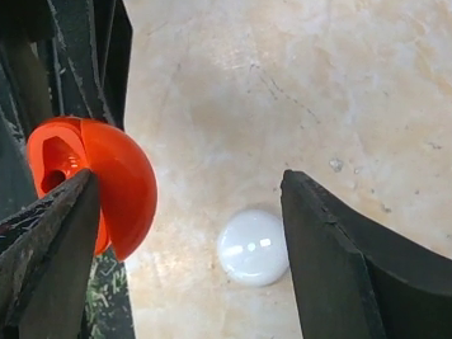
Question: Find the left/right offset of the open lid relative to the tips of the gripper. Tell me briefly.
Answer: Should be 2.3 centimeters to the left.

